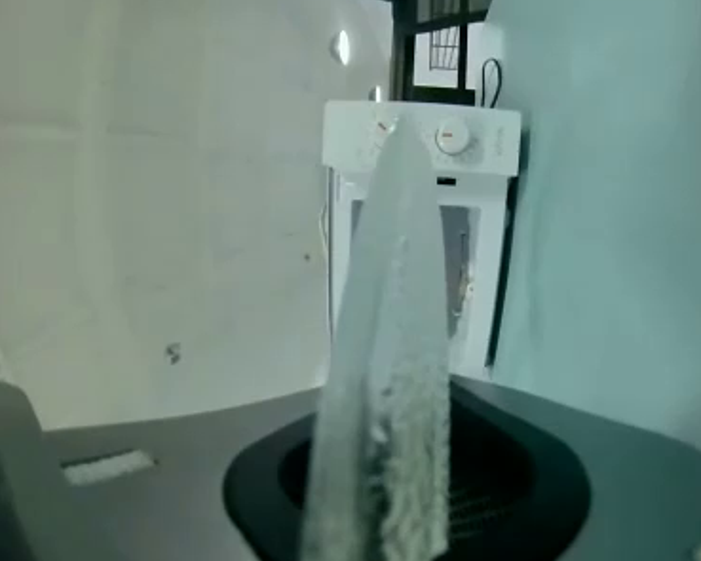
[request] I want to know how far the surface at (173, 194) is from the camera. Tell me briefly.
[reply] I'd say 9.2 feet.
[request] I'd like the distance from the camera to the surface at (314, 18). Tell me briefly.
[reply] 11.3 feet.
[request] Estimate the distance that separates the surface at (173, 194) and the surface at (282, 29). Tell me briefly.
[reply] I'd say 9.2 feet.
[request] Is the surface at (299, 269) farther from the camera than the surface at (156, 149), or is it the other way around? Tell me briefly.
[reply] The surface at (299, 269) sits farther back.
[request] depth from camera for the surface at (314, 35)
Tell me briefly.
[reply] That's 12.4 feet.
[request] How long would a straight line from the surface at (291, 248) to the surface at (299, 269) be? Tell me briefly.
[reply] Approximately 1.4 feet.
